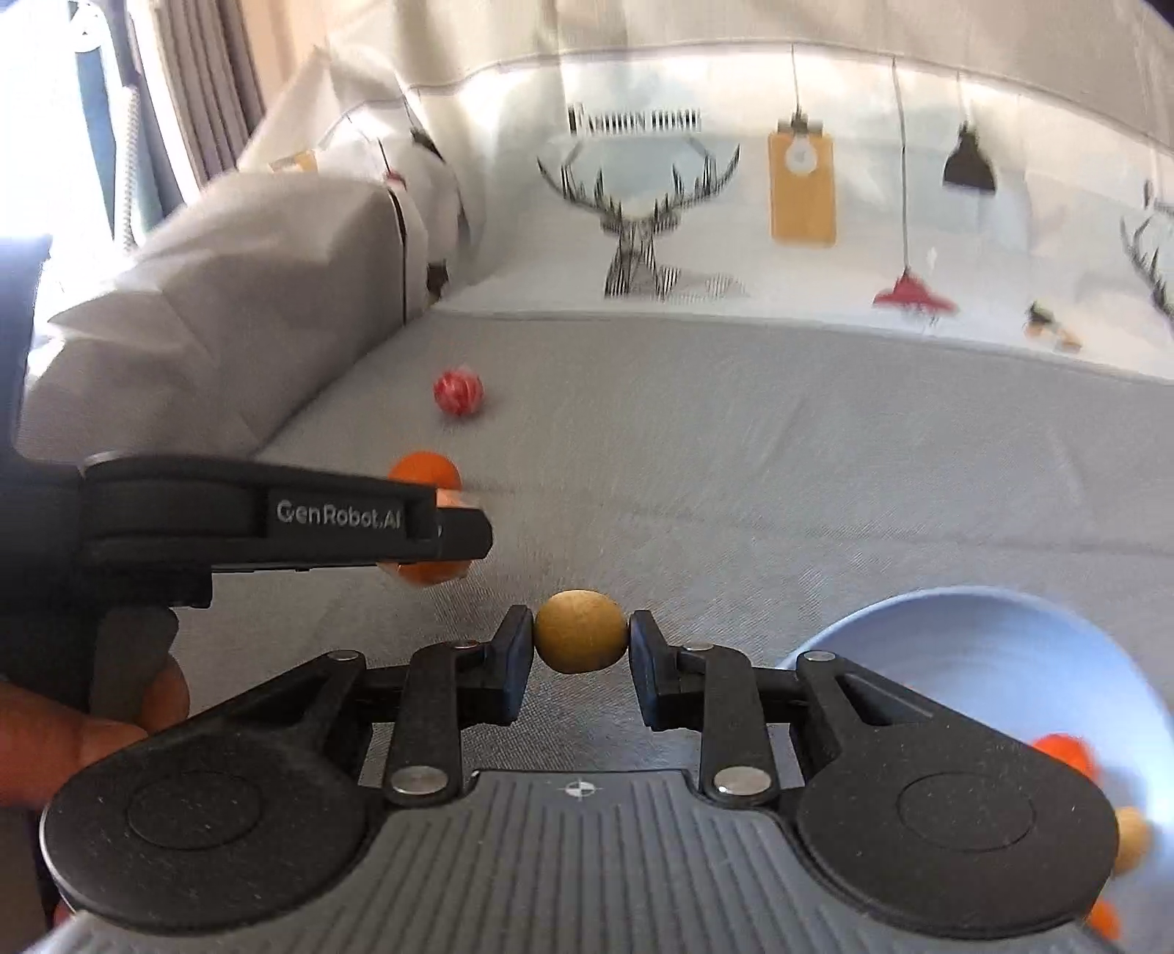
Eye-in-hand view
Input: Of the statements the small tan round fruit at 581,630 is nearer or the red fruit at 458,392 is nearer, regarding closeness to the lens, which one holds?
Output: the small tan round fruit is nearer
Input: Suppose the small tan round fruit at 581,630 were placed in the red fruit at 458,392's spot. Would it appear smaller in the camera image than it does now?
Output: yes
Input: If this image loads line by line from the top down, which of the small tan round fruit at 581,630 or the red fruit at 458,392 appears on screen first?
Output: the red fruit
